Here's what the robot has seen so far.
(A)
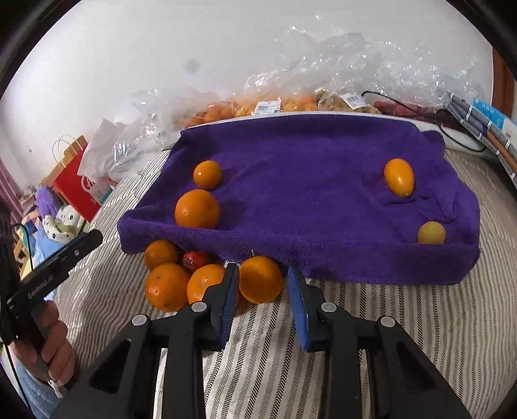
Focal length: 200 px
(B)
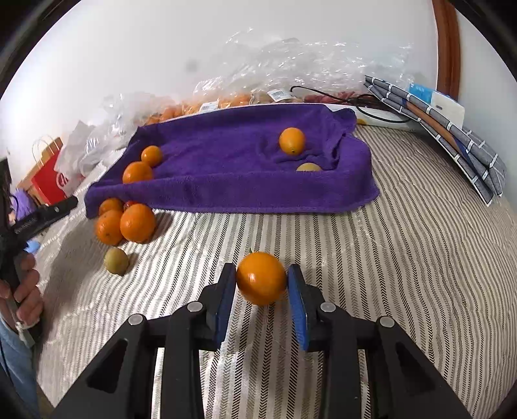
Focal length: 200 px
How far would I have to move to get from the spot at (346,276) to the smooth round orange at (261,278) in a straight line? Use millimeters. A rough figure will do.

approximately 65 millimeters

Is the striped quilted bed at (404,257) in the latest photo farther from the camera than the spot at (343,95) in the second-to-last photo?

no

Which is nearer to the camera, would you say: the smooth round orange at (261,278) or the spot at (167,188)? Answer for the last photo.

the smooth round orange at (261,278)

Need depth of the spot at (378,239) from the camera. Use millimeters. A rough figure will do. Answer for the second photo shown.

approximately 143 millimeters

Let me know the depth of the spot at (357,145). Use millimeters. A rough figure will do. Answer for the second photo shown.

approximately 172 millimeters

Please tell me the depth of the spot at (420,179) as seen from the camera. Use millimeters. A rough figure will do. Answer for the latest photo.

approximately 186 millimeters

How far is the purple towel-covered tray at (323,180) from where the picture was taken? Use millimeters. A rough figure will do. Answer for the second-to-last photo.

approximately 198 millimeters

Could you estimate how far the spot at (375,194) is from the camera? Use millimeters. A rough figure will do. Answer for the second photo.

approximately 171 millimeters

